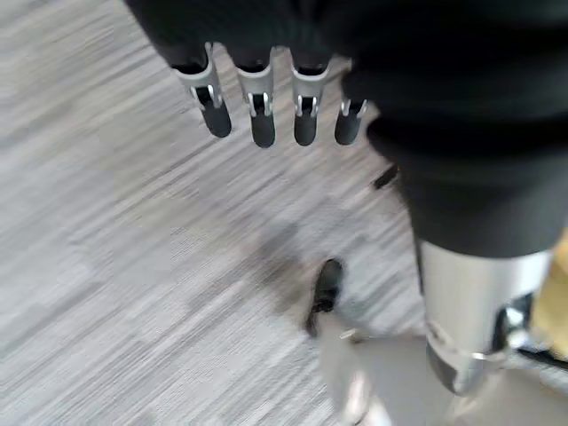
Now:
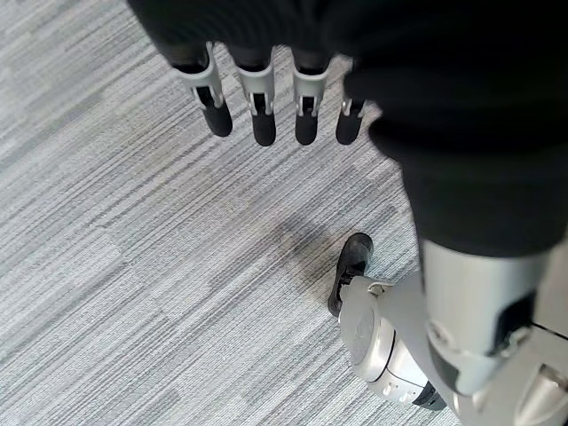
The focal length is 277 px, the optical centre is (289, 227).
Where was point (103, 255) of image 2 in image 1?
[74, 274]
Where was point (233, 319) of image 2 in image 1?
[211, 342]
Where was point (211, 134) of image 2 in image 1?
[193, 154]
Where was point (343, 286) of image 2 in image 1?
[318, 312]
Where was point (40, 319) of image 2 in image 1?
[5, 341]
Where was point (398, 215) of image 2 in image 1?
[370, 243]
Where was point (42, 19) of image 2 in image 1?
[10, 17]
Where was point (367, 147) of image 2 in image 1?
[345, 176]
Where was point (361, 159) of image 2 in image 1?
[339, 187]
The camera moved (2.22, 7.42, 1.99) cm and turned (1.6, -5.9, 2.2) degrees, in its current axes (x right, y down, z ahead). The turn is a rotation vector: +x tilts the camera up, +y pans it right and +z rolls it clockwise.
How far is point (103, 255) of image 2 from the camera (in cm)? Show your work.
Same point in image 1: (74, 274)
Lens distortion: small
Without the rotation = (74, 274) rotated by (-1.6, 5.9, -2.2) degrees = (117, 286)
Shift in y = 286 - 255 = 31 px
Pixels from centre = 286 - 227 = 59 px
Depth = (focal length · move down - pixels from centre · move ahead) / shift = (277 · 7.42 - 59 · 1.99) / 31 = (2055.34 - 117.41) / 31 = 1937.93 / 31 = 62.5 cm
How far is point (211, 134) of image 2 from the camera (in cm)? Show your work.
Same point in image 1: (193, 154)
Lens distortion: small
Without the rotation = (193, 154) rotated by (-1.6, 5.9, -2.2) degrees = (222, 167)
Shift in y = 167 - 134 = 33 px
Pixels from centre = 167 - 227 = -60 px
Depth = (focal length · move down - pixels from centre · move ahead) / shift = (277 · 7.42 - (-60) · 1.99) / 33 = (2055.34 - (-119.4)) / 33 = 2174.74 / 33 = 65.9 cm
